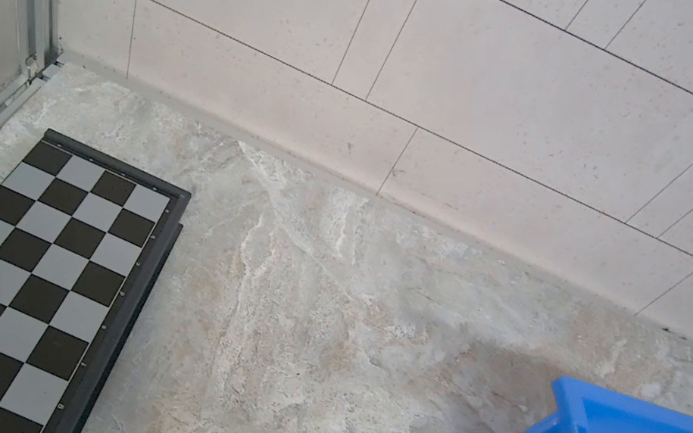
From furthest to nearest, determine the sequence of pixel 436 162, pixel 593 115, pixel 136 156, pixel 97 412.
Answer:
1. pixel 436 162
2. pixel 593 115
3. pixel 136 156
4. pixel 97 412

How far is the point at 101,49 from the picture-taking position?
50.7 cm

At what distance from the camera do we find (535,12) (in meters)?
0.461

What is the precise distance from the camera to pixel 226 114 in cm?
53.6

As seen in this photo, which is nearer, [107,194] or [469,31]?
[107,194]

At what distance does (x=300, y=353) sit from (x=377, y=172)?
0.781 feet

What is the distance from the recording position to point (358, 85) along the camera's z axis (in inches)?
19.95

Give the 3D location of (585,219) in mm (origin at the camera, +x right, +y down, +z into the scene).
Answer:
(232, 7, 566)

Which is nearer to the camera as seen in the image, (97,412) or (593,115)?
(97,412)

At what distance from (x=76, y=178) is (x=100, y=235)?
0.052 m

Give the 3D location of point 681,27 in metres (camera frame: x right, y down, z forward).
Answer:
(0.249, -0.132, 0.460)

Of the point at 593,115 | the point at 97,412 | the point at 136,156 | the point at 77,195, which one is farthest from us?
the point at 593,115

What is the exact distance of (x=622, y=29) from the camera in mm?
464

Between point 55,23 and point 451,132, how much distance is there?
40.9cm

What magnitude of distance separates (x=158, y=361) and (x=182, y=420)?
4.2 cm

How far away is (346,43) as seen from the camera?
0.486 m

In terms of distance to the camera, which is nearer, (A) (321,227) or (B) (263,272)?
(B) (263,272)

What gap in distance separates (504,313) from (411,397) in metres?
0.148

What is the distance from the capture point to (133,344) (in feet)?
1.056

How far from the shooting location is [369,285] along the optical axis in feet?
1.468

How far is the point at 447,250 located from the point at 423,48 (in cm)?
17.7

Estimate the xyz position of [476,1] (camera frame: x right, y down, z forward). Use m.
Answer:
(0.100, -0.161, 0.459)

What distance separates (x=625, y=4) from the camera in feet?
1.487
